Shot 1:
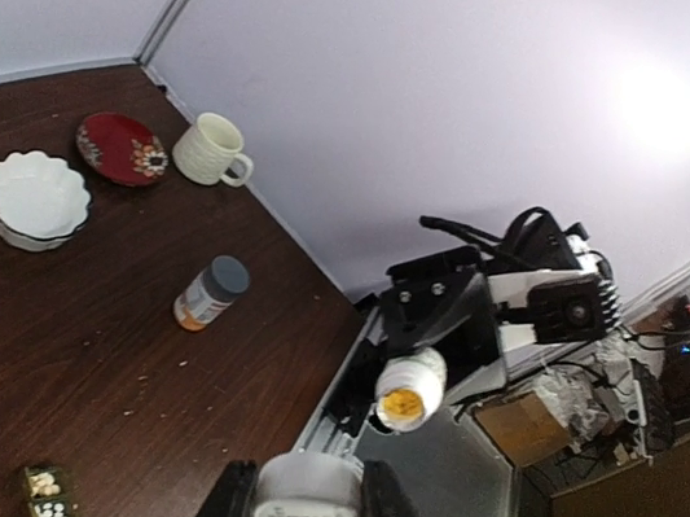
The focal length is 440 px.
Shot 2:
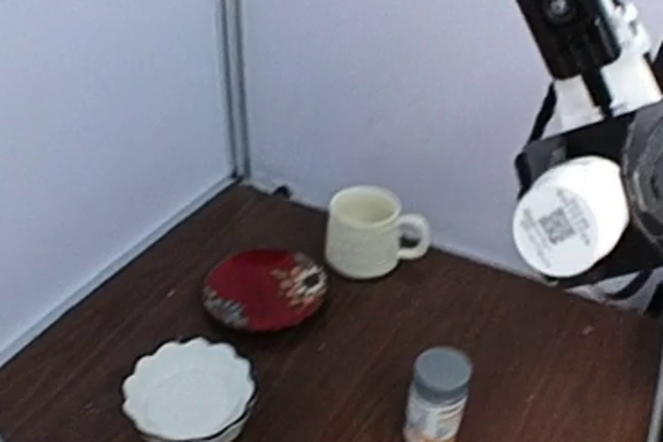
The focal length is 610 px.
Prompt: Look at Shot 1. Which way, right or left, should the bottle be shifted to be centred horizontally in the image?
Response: right

